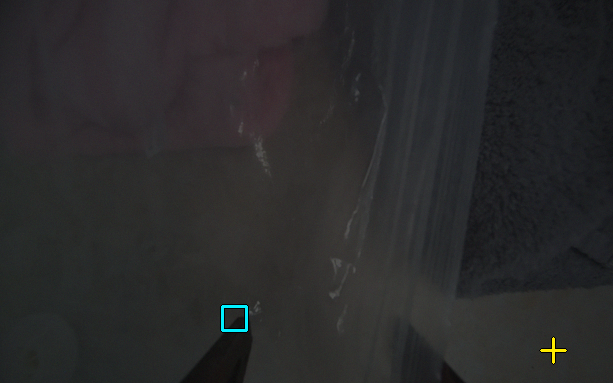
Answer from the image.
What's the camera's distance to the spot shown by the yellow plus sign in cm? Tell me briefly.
Roughly 14.2 centimetres.
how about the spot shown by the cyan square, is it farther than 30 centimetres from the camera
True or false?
False
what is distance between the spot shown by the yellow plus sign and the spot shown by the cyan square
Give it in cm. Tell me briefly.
I get 21.5 centimetres.
